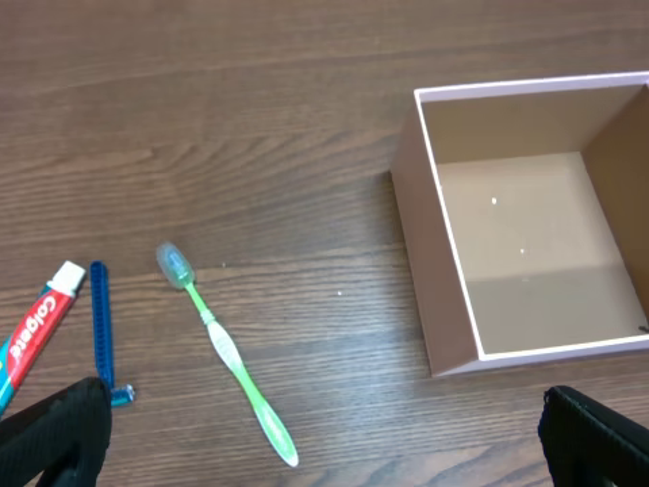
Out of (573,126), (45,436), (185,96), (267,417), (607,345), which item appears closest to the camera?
(45,436)

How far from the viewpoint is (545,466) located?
308 mm

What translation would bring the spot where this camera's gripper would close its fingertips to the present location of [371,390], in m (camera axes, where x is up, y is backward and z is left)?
(-0.075, -0.231, -0.035)

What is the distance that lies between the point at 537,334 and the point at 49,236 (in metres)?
0.41

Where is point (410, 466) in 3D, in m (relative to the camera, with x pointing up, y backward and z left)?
(-0.157, -0.307, -0.061)

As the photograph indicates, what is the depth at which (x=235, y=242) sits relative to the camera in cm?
37.0

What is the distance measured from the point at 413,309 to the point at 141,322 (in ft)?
0.70

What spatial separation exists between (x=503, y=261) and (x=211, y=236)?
0.809 ft

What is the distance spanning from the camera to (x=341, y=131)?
0.41m

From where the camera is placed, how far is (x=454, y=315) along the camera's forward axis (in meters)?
0.27

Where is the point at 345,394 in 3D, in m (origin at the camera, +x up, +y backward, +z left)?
(-0.112, -0.325, -0.016)

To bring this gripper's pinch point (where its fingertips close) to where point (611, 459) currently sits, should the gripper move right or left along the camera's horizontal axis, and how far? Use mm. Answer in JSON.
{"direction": "right", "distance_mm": 48}

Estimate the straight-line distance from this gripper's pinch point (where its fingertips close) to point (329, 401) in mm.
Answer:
242

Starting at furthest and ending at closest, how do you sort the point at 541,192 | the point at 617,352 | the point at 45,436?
the point at 541,192 > the point at 617,352 > the point at 45,436

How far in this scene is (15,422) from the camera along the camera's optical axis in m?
0.07

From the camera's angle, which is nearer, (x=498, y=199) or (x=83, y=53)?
(x=498, y=199)

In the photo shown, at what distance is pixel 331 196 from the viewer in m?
0.39

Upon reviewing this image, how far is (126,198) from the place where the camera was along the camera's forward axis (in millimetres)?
384

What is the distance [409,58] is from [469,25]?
86 mm

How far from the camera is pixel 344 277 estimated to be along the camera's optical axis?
359 mm

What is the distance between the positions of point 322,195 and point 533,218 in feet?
0.61

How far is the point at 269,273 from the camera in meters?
0.36

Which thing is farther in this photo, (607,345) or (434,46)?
(434,46)

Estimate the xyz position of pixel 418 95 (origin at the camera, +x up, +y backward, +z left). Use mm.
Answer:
(103, -304, -65)

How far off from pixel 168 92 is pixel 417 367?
1.124ft

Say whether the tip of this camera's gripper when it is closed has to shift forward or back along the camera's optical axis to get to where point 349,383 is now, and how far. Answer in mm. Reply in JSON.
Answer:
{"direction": "forward", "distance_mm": 233}

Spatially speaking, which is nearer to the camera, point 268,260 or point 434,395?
point 434,395
